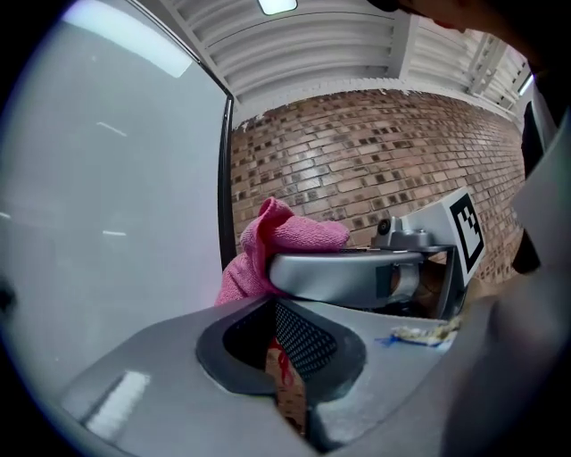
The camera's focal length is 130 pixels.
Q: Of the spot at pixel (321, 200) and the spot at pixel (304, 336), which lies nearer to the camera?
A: spot at pixel (304, 336)
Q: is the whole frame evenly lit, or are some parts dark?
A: dark around the corners
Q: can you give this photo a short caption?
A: gripper holding a pink cloth
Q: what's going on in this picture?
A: a wide-angle view shows a grey gripper with a pink cloth at its jaws, next to a smooth pale panel, with a brick surface behind.
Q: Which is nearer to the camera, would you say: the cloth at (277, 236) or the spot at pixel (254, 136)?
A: cloth at (277, 236)
